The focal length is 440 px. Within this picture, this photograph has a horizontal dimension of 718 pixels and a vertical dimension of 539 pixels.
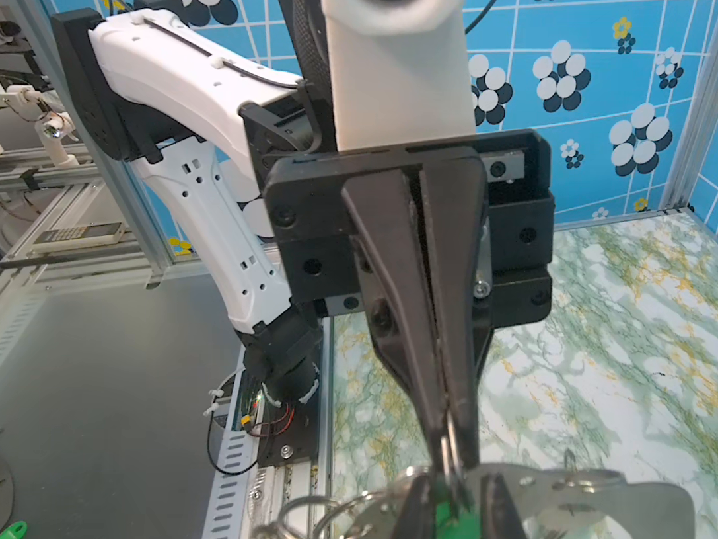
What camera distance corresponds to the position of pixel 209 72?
0.35 metres

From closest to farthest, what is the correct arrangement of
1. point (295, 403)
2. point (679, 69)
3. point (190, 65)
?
point (190, 65) → point (295, 403) → point (679, 69)

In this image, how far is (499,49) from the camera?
0.63 metres

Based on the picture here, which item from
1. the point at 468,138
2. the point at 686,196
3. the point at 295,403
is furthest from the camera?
the point at 686,196

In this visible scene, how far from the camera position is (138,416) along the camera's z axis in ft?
1.79

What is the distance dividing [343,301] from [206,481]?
15.61 inches

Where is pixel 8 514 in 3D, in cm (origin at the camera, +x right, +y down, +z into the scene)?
(-31.1, 20.8, 50.5)

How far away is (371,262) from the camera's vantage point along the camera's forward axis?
11.8cm

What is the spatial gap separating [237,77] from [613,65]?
23.63 inches

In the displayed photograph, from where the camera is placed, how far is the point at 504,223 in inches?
6.29

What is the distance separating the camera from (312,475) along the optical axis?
484 millimetres

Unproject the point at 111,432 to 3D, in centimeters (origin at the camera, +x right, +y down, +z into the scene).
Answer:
(-24.6, 15.5, 53.9)

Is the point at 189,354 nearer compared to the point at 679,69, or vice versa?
the point at 189,354

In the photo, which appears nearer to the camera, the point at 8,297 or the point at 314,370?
the point at 314,370

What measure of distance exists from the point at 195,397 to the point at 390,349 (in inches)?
18.91

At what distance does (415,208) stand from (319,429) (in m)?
0.42

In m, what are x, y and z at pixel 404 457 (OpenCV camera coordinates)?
(0.053, 0.185, 0.480)

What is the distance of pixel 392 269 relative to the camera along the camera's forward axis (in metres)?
0.11

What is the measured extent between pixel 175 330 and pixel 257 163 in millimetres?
401

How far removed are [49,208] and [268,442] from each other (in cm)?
49.7

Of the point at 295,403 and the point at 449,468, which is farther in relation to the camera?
the point at 295,403

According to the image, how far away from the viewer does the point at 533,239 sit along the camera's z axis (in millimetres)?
164

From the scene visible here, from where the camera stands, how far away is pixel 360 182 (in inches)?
5.21
